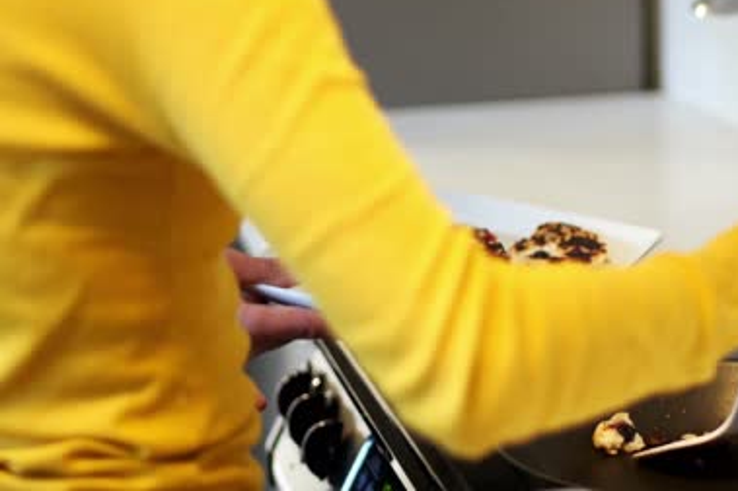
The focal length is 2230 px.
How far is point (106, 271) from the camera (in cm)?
134.5
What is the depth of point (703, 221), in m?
2.242
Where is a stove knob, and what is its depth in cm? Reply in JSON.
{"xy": [324, 447], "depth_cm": 180.4}
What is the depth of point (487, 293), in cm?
123.7
